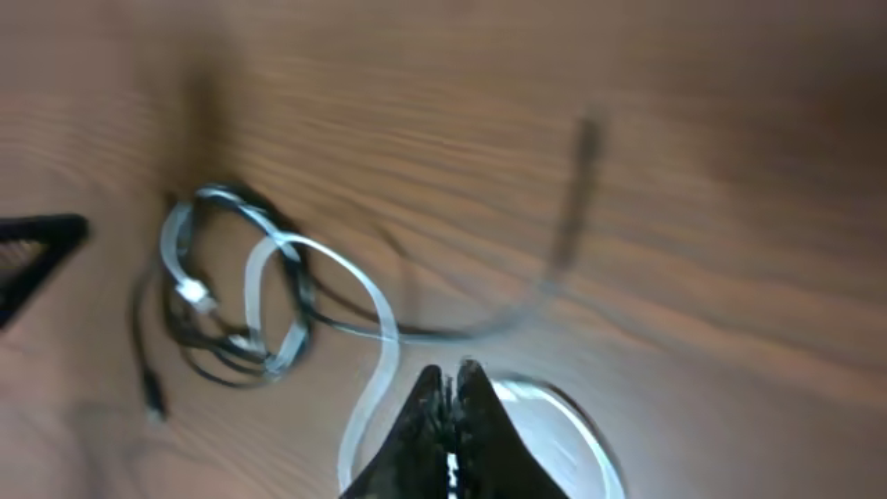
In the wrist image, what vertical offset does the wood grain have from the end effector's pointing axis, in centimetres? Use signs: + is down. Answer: -3.2
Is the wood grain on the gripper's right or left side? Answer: left
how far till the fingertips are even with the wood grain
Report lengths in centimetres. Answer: 23.1
